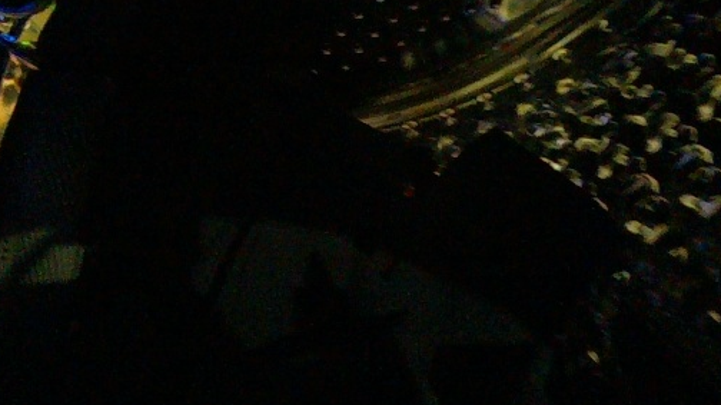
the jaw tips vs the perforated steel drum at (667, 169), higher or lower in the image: Lower.
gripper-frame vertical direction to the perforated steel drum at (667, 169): Down.
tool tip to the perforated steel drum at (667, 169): 0.28 metres.
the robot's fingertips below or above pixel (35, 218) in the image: Below.
